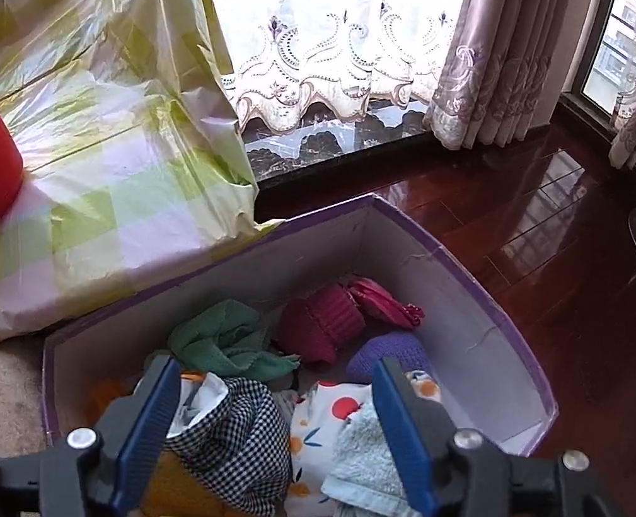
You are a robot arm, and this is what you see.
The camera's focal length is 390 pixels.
The point at <106, 476> is at a depth of 63 millimeters.
Out of the point at <369, 389> and the point at <335, 126>, closest to the camera is the point at <369, 389>.
Between the point at <124, 50> and the point at <343, 417>, the one that lies farther from the camera is the point at <124, 50>.
Measured from the camera, the farther of the point at <156, 319> and the point at <111, 251> is the point at <156, 319>.
The distance of the point at <156, 319> from the point at <106, 476> is about 241 millimeters.
The estimated distance from the point at <124, 50> to the point at <111, 251> is 297 millimeters.
